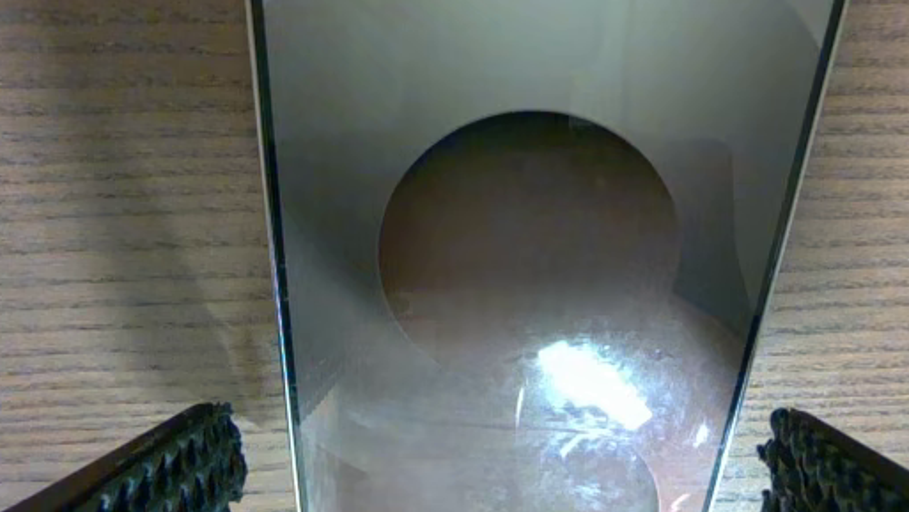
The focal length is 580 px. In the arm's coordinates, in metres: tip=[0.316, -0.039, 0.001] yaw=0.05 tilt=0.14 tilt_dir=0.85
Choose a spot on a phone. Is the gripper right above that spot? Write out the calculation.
Phone: at (541, 78)
Going straight down, the gripper lands at: (505, 399)
Error right in the image: about 0.005 m
Error up in the image: about 0.058 m
Image right, in the arm's axes = (cos(yaw), sin(yaw)) = (cos(0.05), sin(0.05)) = (0.999, 0.050)
Image up, in the arm's axes = (-sin(yaw), cos(yaw)) = (-0.050, 0.999)
Move = error right * image right + error up * image up = 0.005 * (0.999, 0.050) + 0.058 * (-0.050, 0.999) = (0.002, 0.058) m
Target = tip + move = (0.316, -0.039) + (0.002, 0.058) = (0.318, 0.019) m
Distance to move = sqrt(0.002^2 + 0.058^2) = 0.058 m
Lined up (within 0.02 m)? 0.058 >= 0.02, so no
